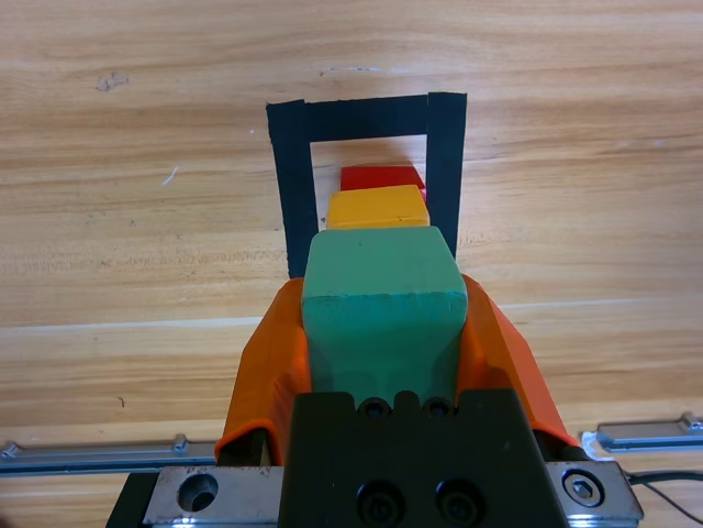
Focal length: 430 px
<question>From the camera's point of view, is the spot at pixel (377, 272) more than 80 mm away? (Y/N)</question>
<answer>Y</answer>
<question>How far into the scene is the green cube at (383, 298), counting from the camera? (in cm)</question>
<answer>I'd estimate 11.0 cm.</answer>
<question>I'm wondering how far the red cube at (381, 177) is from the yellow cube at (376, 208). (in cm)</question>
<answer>Around 6.7 cm.</answer>
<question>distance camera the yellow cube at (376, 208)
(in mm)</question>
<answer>I'd estimate 171 mm.</answer>
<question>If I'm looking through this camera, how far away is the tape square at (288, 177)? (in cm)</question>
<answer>Close to 23.9 cm.</answer>
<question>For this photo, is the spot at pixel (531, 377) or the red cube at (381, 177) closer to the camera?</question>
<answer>Closer: the spot at pixel (531, 377)</answer>
